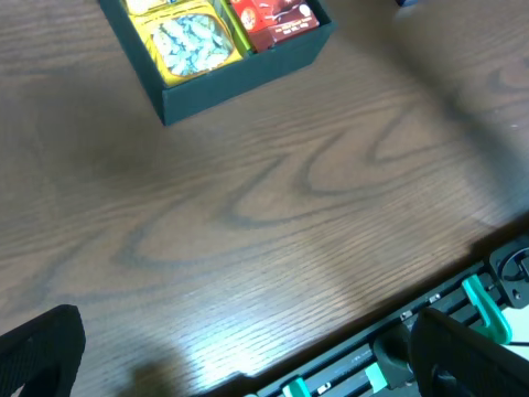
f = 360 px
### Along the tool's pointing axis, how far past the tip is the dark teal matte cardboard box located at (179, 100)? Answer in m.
0.292 m

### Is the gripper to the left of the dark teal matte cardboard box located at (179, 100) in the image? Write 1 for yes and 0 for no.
0

